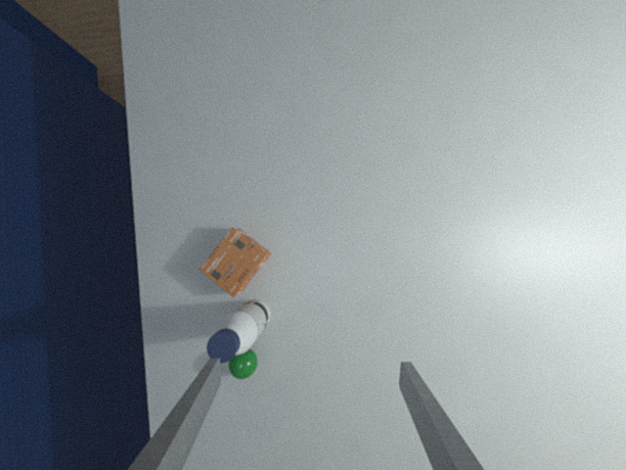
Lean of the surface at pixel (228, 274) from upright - 90°
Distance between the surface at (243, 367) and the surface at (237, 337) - 105mm
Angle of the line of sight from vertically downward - 4°
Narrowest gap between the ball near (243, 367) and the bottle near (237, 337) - 20mm
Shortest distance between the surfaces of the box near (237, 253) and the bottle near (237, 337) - 15mm
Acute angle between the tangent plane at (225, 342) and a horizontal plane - 0°
